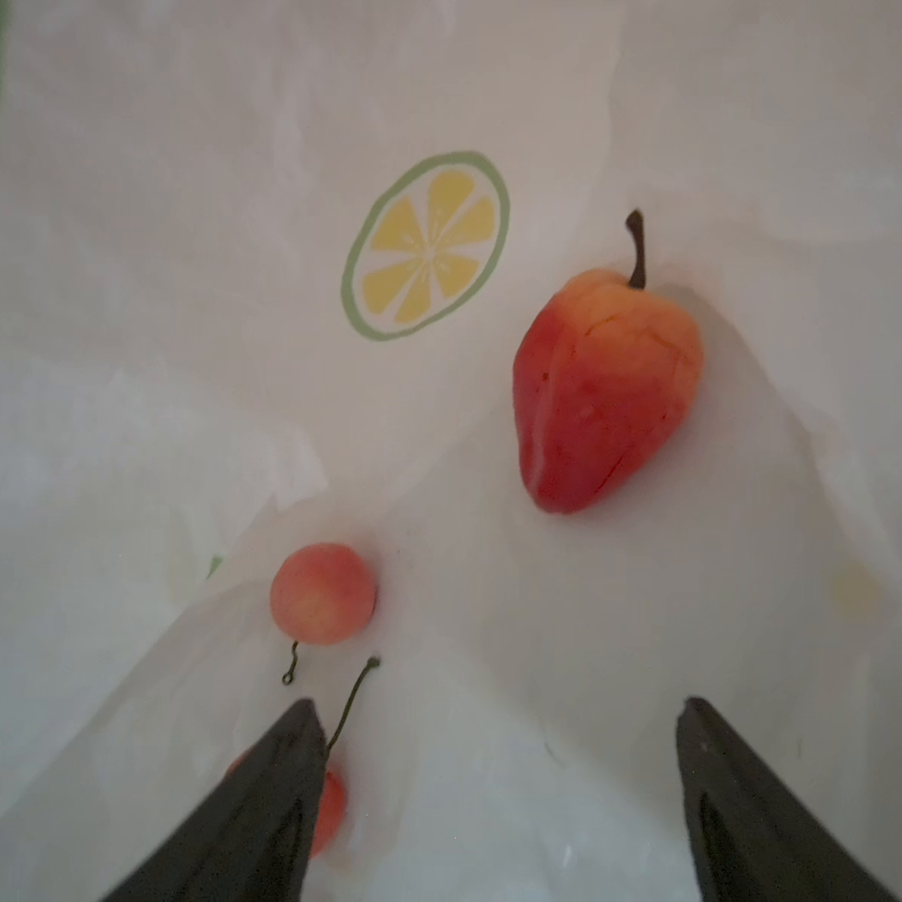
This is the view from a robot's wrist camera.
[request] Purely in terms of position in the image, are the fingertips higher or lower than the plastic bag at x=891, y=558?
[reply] lower
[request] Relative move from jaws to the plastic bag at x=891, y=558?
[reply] right 9.5cm; up 0.9cm; forward 3.4cm
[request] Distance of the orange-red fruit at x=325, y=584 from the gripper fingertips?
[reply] about 12.5cm
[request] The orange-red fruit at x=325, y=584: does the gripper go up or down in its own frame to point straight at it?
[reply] down
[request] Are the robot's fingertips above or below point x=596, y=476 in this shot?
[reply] below
